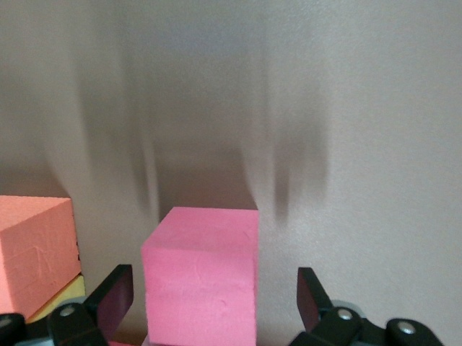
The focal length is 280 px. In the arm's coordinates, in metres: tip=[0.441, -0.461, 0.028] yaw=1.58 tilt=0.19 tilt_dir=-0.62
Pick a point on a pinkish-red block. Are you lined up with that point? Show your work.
Pinkish-red block: pixel (201, 252)
Where the gripper would land: (215, 281)
Offset right in the image ≈ -0.003 m
Offset up in the image ≈ 0.031 m
Image right, in the arm's axes = (cos(yaw), sin(yaw)) = (cos(1.58), sin(1.58)) = (-0.009, 1.000)
Image up, in the arm's axes = (-sin(yaw), cos(yaw)) = (-1.000, -0.009)
Move = offset right × image right + offset up × image up = -0.003 × (-0.009, 1.000) + 0.031 × (-1.000, -0.009) = (-0.031, -0.003) m
New position = tip + move = (0.441, -0.461) + (-0.031, -0.003) = (0.410, -0.464) m
Distance to move = √((-0.031)² + (-0.003)²) = 0.031 m
Lined up (within 0.02 m)? 0.031 ≥ 0.02, so no
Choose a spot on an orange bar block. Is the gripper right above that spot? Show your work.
Orange bar block: pixel (39, 252)
Where the gripper would land: (215, 281)
Offset right in the image ≈ -0.114 m
Offset up in the image ≈ 0.012 m
Image right, in the arm's axes = (cos(yaw), sin(yaw)) = (cos(1.58), sin(1.58)) = (-0.009, 1.000)
Image up, in the arm's axes = (-sin(yaw), cos(yaw)) = (-1.000, -0.009)
Move = offset right × image right + offset up × image up = -0.114 × (-0.009, 1.000) + 0.012 × (-1.000, -0.009) = (-0.011, -0.114) m
New position = tip + move = (0.441, -0.461) + (-0.011, -0.114) = (0.430, -0.575) m
Distance to move = √((-0.011)² + (-0.114)²) = 0.115 m
Lined up (within 0.02 m)? 0.115 ≥ 0.02, so no
